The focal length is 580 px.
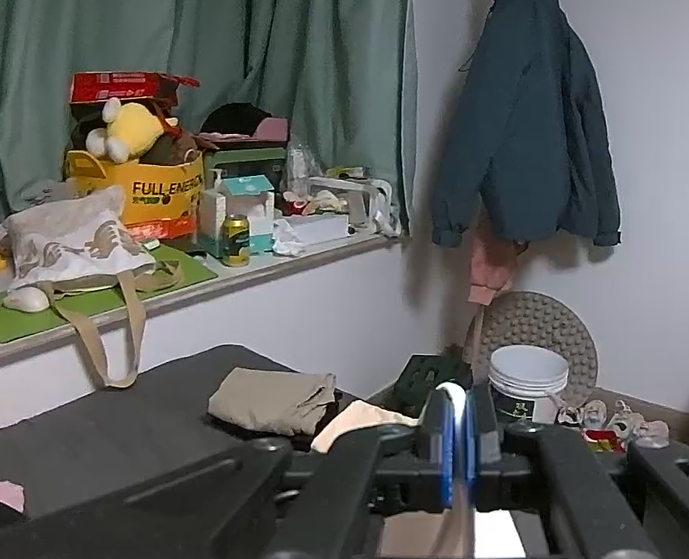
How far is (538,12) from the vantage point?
55.54 inches

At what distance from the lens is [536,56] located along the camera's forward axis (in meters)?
1.420

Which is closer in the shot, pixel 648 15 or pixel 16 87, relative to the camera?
pixel 16 87

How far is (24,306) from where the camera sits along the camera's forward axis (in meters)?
0.968

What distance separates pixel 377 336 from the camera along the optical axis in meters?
1.760

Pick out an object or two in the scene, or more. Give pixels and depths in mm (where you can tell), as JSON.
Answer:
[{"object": "folded khaki garment", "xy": [274, 401], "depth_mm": 908}, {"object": "cream cloth", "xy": [359, 421]}, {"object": "dark grey bed", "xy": [126, 440], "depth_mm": 887}, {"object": "bucket", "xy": [526, 386], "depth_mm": 1599}]

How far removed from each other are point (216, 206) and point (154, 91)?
0.349m

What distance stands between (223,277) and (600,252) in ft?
3.984

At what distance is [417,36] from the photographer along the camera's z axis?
1537 millimetres

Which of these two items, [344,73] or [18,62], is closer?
[18,62]

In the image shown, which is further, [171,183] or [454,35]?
[454,35]

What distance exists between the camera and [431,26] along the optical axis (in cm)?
157.7

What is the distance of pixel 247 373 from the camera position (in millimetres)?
983

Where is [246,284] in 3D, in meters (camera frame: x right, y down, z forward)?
(-0.223, 0.011, 1.292)

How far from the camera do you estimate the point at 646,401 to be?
174.6 centimetres

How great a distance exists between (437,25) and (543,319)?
3.423 feet

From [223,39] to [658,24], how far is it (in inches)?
53.26

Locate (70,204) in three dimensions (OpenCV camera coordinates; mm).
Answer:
(-620, -158, 1177)
